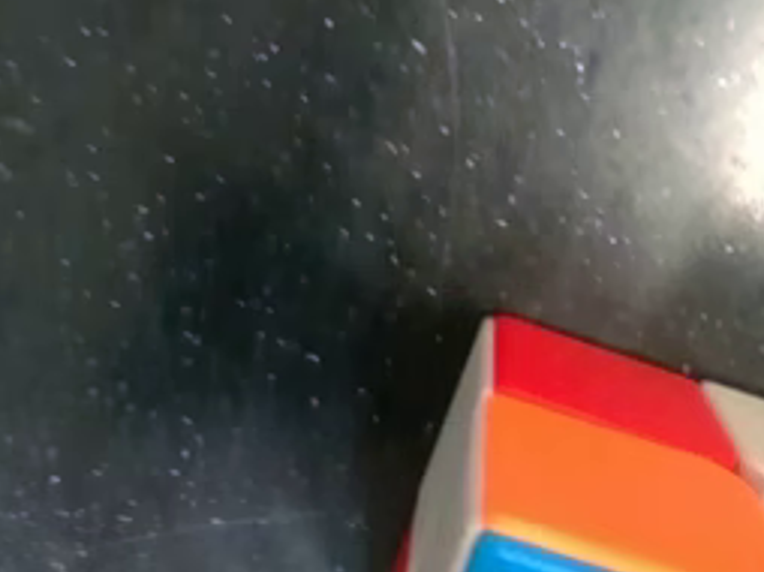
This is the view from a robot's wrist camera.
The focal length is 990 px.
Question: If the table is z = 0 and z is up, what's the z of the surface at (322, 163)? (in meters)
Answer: 0.000 m

